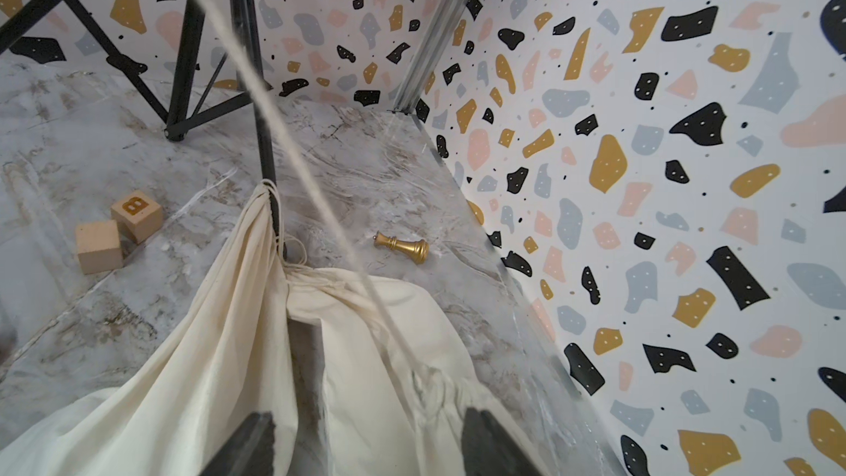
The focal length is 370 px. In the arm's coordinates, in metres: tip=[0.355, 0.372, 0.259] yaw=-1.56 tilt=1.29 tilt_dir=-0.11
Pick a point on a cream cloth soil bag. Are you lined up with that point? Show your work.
Cream cloth soil bag: at (94, 474)
Where the gripper would land, going straight down: below the image
Error right in the image ≈ -0.085 m
Error up in the image ≈ 0.012 m
Image right, in the arm's axes = (cos(yaw), sin(yaw)) = (cos(-1.56), sin(-1.56)) = (0.011, -1.000)
Image up, in the arm's axes = (-sin(yaw), cos(yaw)) = (1.000, 0.011)
Move = error right × image right + error up × image up = -0.085 × (0.011, -1.000) + 0.012 × (1.000, 0.011) = (0.011, 0.085) m
Target = tip + move = (0.355, 0.372) + (0.011, 0.085) = (0.366, 0.457) m
Distance to move = √(0.011² + 0.085²) = 0.086 m
Lined up (within 0.02 m)? 0.086 ≥ 0.02, so no
